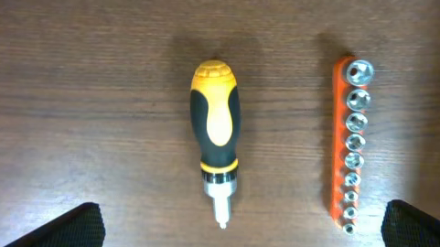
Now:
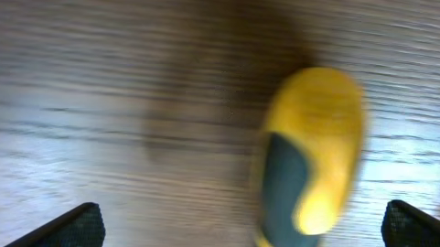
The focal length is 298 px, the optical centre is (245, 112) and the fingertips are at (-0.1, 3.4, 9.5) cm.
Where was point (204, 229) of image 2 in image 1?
[175, 174]
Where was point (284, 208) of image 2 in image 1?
[204, 131]
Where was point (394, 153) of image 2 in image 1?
[275, 111]
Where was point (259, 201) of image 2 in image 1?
[193, 133]
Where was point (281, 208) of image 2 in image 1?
[202, 130]
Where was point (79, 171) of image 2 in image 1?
[97, 139]
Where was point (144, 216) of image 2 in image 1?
[138, 168]
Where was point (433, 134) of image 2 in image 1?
[292, 97]
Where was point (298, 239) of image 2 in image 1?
[217, 151]
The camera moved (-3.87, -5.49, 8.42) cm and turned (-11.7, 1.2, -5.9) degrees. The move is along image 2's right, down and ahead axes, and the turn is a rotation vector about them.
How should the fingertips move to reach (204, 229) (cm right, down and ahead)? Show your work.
Same point in image 1: (175, 174)
Lens distortion: small
Corrected for the turn = (175, 174) rotated by (11.7, -1.2, 5.9) degrees = (167, 105)
Parallax in y = 105 − 229 = -124 px
Pixels from centre = 105 − 112 = -7 px
Depth = (focal length × move down − pixels from centre × move ahead) / parallax = (298 × (-5.49) − (-7) × 8.42) / (-124) = (-1636.02 − (-58.94)) / (-124) = -1577.08 / (-124) = 12.7 cm
Right of the camera = (x − centre x) × depth / focal length = (204 − 245) × 12.7 / 298 = -1.7 cm
Down from the camera = (y − centre y) × depth / focal length = (229 − 112) × 12.7 / 298 = 5.0 cm
Offset = (right, down, depth) − fingertips = (-1.7, 5.0, 12.7) − (-0.1, 3.4, 9.5) = (-1.6, 1.6, 3.2) cm
Between the fingers? no
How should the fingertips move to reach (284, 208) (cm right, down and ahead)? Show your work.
Same point in image 1: (204, 131)
Lens distortion: small
Corrected for the turn = (204, 131) rotated by (11.7, -1.2, 5.9) degrees = (199, 65)
Parallax in y = 65 − 208 = -143 px
Pixels from centre = 65 − 112 = -47 px
Depth = (focal length × move down − pixels from centre × move ahead) / parallax = (298 × (-5.49) − (-47) × 8.42) / (-143) = (-1636.02 − (-395.74)) / (-143) = -1240.28 / (-143) = 8.7 cm
Right of the camera = (x − centre x) × depth / focal length = (284 − 245) × 8.7 / 298 = 1.1 cm
Down from the camera = (y − centre y) × depth / focal length = (208 − 112) × 8.7 / 298 = 2.8 cm
Offset = (right, down, depth) − fingertips = (1.1, 2.8, 8.7) − (-0.1, 3.4, 9.5) = (1.2, -0.6, -0.8) cm
Between the fingers? yes
